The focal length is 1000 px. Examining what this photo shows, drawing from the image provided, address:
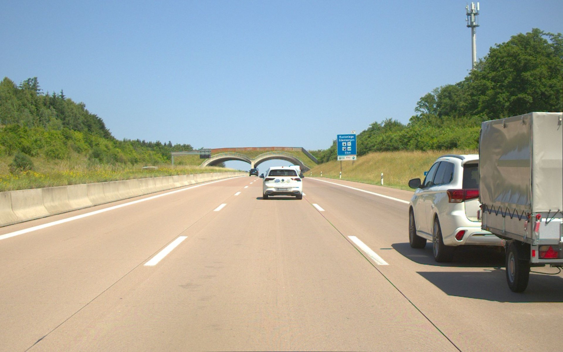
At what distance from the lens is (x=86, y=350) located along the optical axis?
807cm

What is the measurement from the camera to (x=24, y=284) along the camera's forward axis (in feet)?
40.7

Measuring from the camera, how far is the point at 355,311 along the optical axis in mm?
10290

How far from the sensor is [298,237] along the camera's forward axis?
2036 centimetres

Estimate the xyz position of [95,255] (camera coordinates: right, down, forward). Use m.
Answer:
(-2.99, 1.34, 16.32)

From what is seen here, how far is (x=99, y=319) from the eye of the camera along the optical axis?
32.0 ft

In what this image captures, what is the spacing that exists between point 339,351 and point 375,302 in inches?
111

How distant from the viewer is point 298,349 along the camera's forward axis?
8.13 m

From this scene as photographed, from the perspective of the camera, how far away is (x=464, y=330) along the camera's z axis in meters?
9.17

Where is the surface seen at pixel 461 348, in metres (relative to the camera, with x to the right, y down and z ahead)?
(1.51, 1.45, 8.30)

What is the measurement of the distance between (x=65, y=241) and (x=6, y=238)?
1.36m

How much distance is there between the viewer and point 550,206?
34.1 ft

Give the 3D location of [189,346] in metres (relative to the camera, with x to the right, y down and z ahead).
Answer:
(-0.75, 1.43, 8.30)

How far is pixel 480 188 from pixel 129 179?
3184 centimetres

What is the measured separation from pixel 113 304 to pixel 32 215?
1604cm

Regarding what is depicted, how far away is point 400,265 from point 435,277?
1694 mm

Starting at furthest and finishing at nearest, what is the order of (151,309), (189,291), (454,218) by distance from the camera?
1. (454,218)
2. (189,291)
3. (151,309)

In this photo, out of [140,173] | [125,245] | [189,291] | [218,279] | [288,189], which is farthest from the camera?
[140,173]

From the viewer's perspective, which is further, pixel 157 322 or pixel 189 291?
pixel 189 291

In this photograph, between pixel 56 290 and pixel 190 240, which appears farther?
pixel 190 240

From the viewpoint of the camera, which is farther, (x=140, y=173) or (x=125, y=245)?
(x=140, y=173)

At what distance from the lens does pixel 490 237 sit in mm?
13416

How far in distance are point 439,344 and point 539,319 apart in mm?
1755
